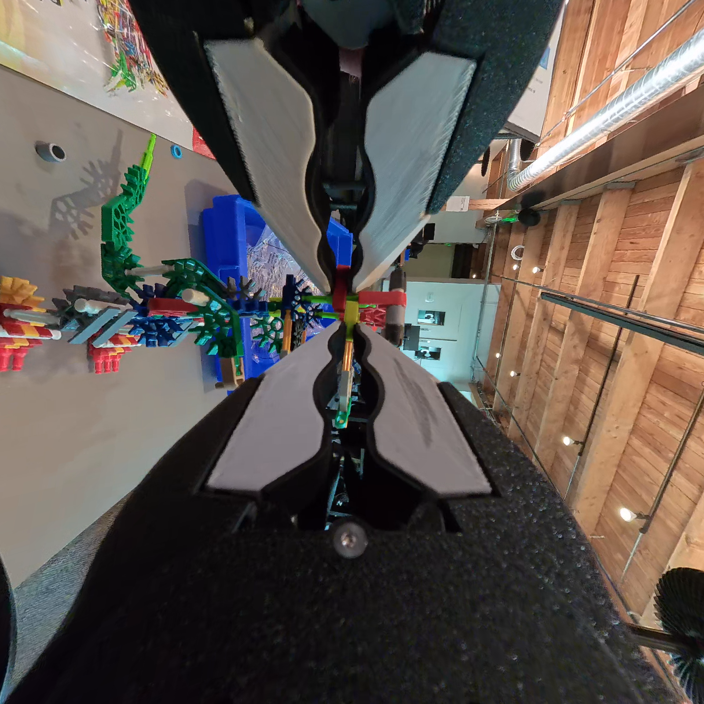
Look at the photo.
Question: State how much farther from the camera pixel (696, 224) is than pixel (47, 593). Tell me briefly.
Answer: Just about 2.40m.

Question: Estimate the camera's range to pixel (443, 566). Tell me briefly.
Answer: Depth: 0.05m.

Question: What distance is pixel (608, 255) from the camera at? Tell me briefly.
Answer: 3.83m from the camera.

